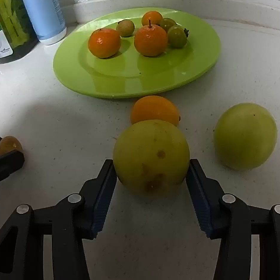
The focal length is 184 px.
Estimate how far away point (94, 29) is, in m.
0.265
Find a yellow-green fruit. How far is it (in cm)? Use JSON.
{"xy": [152, 155], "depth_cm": 9.4}
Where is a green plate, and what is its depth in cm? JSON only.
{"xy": [77, 70], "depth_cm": 20.0}
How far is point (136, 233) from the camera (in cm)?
10.7
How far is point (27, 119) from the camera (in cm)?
17.8
